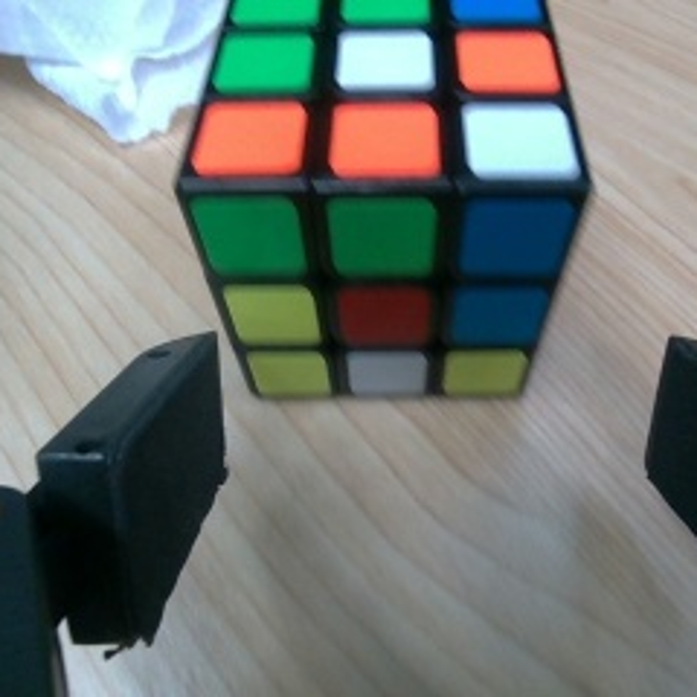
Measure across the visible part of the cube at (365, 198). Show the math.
Real size ≈ 5.6 cm
Endpoints: (178, 198), (585, 198)
Size in the image = 585 - 178 = 407 px
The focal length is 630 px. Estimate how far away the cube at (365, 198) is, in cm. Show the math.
Depth = focal length × real size / size in the image = 630 × 5.6 / 407 = 8.7 cm
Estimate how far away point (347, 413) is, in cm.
12.6
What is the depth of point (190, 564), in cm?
11.1
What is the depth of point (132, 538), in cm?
6.1
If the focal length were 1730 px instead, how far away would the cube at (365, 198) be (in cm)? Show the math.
Depth = focal length × real size / size in the image = 1730 × 5.6 / 407 = 23.8 cm
